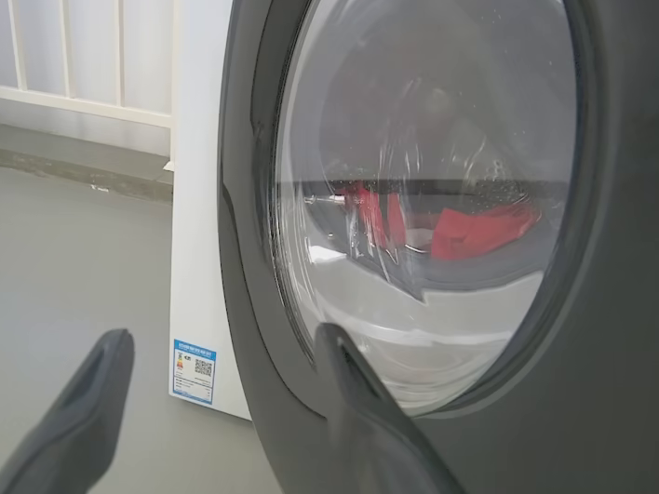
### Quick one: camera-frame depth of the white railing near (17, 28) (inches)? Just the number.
41.8

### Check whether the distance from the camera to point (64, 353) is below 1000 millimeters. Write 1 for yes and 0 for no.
1

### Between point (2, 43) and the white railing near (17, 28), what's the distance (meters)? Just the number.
0.066

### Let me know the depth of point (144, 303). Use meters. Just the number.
0.856

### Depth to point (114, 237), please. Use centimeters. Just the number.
105.2

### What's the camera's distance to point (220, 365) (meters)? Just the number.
0.606

